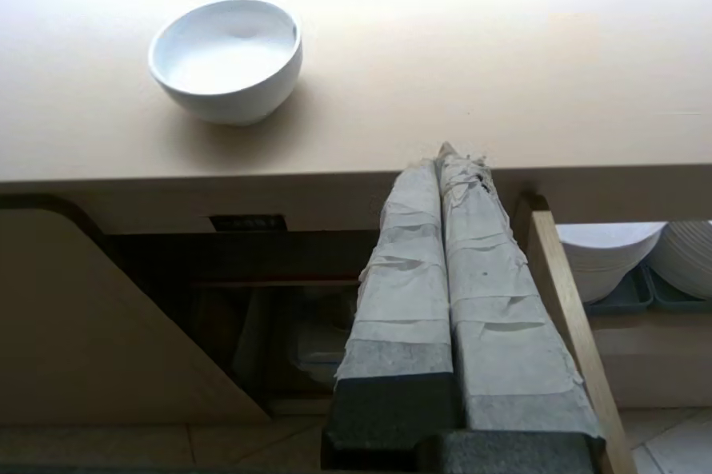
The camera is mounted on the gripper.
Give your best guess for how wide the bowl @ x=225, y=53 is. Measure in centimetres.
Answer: 11.3
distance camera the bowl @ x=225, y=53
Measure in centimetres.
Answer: 42.4
